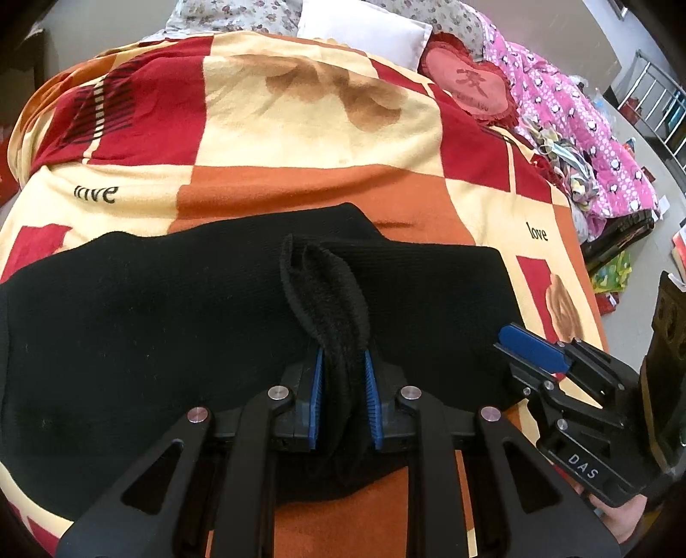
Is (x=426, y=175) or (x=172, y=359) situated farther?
(x=426, y=175)

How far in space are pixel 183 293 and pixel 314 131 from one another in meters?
0.187

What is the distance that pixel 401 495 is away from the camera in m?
0.110

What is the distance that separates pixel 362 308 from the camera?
11.1 centimetres

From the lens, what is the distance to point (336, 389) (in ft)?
0.336

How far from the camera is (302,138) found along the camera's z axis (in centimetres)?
21.5

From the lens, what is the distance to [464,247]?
16.8cm

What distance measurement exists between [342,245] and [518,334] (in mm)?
137

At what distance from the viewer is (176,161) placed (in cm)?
17.1

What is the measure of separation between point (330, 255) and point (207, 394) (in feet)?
0.274

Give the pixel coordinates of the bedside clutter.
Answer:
[613, 274]

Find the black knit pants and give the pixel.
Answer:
(171,326)

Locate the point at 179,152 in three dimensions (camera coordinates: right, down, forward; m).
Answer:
(-0.137, -0.110, 0.176)

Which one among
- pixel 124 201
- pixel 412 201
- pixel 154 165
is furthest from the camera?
pixel 412 201

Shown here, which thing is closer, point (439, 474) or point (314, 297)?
point (439, 474)

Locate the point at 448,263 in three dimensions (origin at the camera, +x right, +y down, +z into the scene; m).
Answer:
(0.067, -0.011, 0.153)

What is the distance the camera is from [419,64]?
61.0cm

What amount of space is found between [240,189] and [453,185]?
227 mm

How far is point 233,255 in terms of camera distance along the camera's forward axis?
5.11 inches
